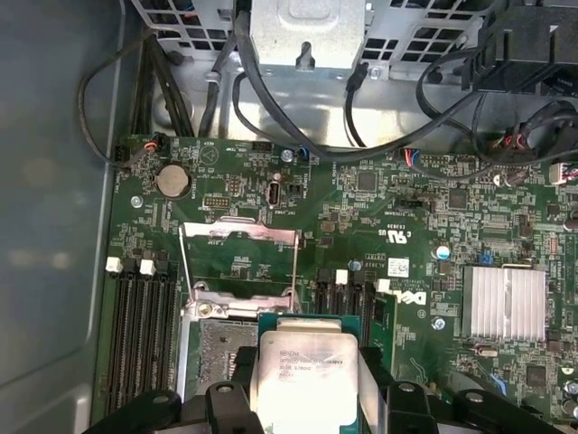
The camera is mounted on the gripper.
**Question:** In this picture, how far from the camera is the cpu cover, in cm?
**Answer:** 22.7

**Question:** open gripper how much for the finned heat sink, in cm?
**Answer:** 4.6

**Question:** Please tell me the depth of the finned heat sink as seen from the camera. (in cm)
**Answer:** 20.9

